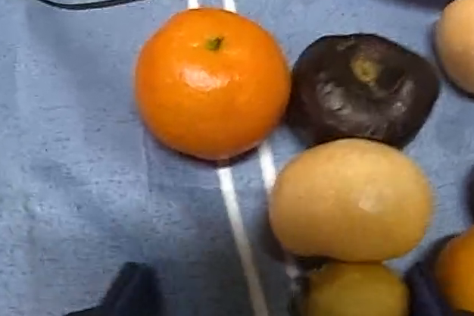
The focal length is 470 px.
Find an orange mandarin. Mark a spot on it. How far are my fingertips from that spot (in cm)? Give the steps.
Where the fingertips would meet: pixel (272, 269), depth ≈ 13.1 cm
Orange mandarin: pixel (210, 80), depth ≈ 11.8 cm
Ahead = object depth − fingertip depth = 11.8 − 13.1 = -1.3 cm
Right of the fingertips ≈ -1.6 cm
Down from the fingertips ≈ -5.2 cm
Distance = √(ahead² + right² + down²) = √((-1.3)² + (-1.6)² + (-5.2)²) = 5.6 cm
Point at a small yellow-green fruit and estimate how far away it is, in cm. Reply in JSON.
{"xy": [353, 308], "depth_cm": 10.7}
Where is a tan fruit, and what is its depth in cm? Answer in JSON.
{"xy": [350, 198], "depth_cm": 10.9}
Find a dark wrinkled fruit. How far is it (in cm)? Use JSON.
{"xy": [362, 99], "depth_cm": 13.4}
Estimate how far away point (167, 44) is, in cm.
12.1
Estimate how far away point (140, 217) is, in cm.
12.7
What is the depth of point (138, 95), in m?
0.12
